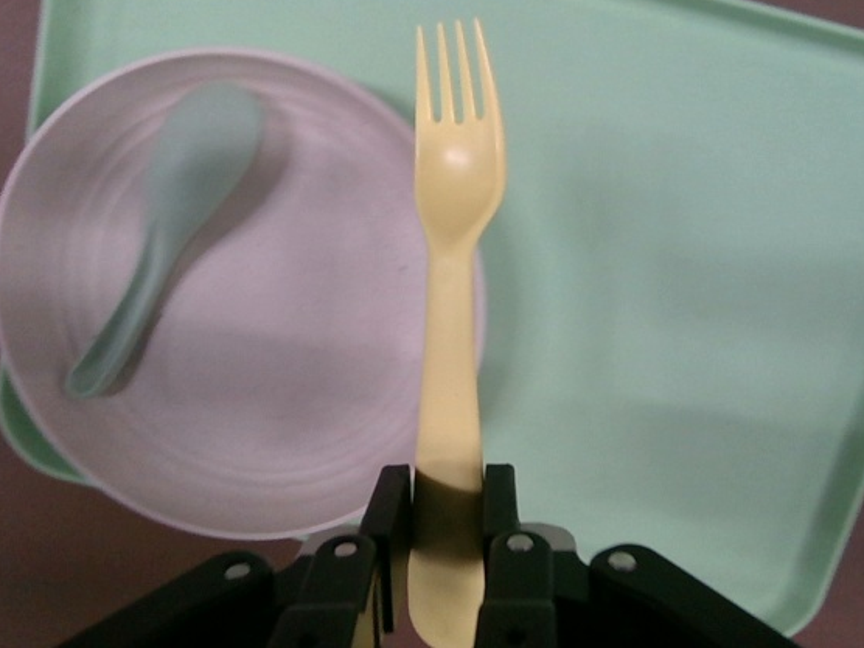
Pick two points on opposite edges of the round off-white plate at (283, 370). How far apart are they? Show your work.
Actual span ≈ 19.0 cm
Edge pixels: (205, 53), (205, 533)
Span in the image = 533 - 53 = 480 px
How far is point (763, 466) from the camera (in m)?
0.272
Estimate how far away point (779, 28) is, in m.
0.240
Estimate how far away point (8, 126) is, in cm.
26.1
